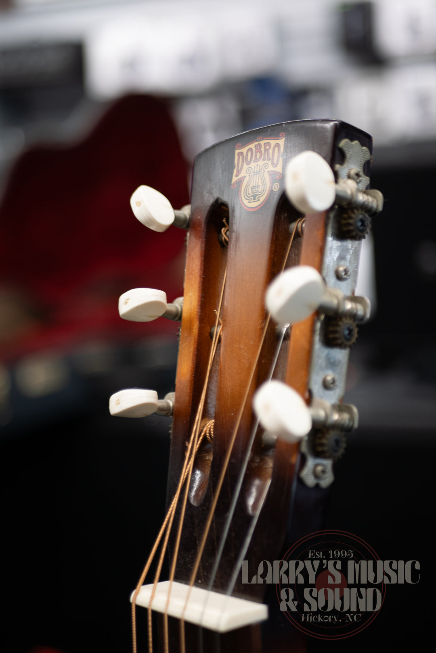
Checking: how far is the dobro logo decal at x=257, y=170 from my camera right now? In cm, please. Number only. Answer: 32.5
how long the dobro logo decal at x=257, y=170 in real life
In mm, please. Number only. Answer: 26
